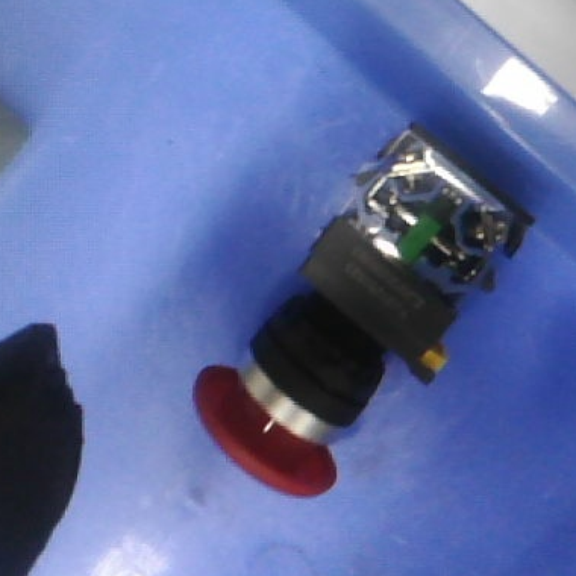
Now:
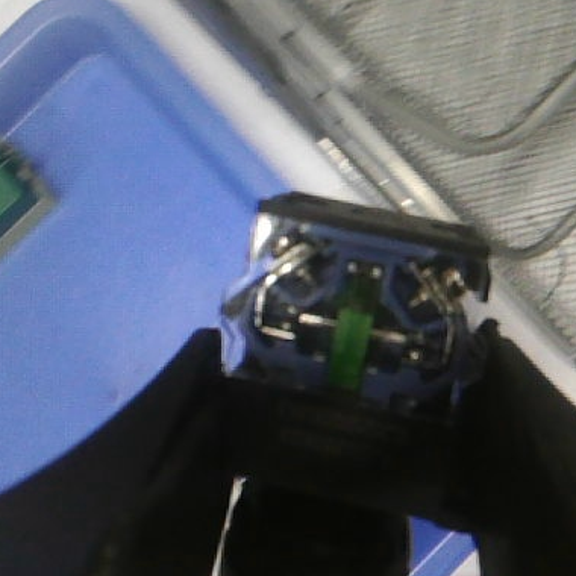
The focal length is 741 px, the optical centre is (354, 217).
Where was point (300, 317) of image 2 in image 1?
moved
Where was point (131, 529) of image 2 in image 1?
on the gripper
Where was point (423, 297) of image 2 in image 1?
moved
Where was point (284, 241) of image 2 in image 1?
moved
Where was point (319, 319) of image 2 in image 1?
moved
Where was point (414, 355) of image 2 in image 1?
moved
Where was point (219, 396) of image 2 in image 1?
on the gripper
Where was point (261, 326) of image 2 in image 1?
moved
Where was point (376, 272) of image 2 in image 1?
moved
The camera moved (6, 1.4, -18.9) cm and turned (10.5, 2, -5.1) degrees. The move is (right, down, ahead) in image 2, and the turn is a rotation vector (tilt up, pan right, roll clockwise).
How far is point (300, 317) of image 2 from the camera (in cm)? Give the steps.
Same point in image 1: it moved, so can't triangulate
Depth: about 10.7 cm
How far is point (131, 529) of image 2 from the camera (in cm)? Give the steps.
Same point in image 1: it moves with the camera, so can't triangulate
Depth: about 6.8 cm
